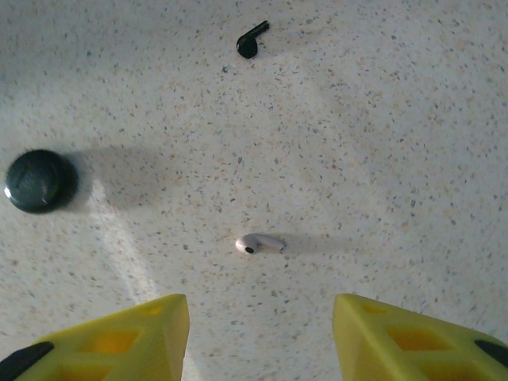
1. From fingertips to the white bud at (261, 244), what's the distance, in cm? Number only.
12.5
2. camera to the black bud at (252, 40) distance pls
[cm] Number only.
22.8
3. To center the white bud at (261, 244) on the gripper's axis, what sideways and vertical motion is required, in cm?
right by 0.3, down by 5.6
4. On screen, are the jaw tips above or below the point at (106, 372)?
above
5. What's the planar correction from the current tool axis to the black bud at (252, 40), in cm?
left by 0.5, up by 7.2
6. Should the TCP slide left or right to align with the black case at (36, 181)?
left
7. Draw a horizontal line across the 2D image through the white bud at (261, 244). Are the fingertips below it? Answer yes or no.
yes
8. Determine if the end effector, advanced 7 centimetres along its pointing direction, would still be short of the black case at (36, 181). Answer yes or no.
yes
